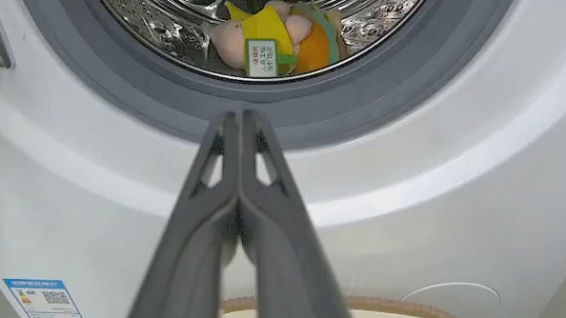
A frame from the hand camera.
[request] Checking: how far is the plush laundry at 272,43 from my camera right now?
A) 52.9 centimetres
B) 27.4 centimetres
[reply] A)
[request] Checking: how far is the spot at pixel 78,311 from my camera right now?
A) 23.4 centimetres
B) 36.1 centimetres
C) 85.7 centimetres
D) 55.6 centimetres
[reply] D)
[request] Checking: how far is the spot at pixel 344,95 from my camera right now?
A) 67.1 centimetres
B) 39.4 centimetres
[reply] B)
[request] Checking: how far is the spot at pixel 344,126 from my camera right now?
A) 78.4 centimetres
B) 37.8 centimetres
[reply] B)
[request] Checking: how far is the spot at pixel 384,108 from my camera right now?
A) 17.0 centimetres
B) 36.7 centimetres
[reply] B)
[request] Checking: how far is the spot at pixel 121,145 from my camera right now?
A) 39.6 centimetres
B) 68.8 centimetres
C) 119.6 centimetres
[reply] A)
